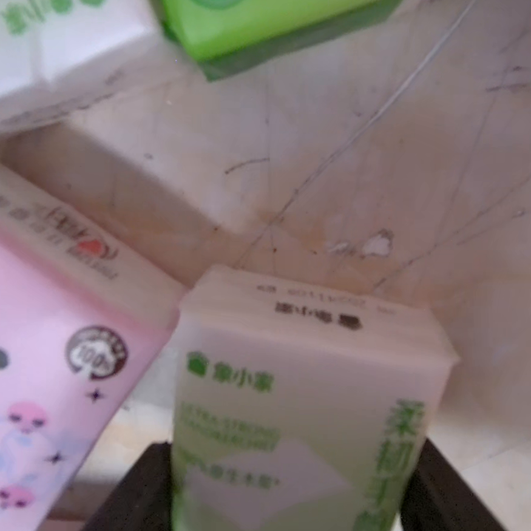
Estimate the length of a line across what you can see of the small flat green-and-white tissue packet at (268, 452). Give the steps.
Physical size ≈ 4.5 cm
Edges: (173, 433), (407, 482)
Size in the image = √((407 − 173)² + (482 − 433)²) = 239 px
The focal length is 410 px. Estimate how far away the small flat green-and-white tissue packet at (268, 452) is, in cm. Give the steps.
Distance = focal length × physical size / size in the image = 410 × 4.5 / 239 = 7.7 cm
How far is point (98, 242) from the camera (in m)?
0.089
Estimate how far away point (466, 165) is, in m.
0.092
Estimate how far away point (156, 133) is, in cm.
9.2
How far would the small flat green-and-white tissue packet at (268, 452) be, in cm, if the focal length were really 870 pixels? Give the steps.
Distance = focal length × physical size / size in the image = 870 × 4.5 / 239 = 16.4 cm
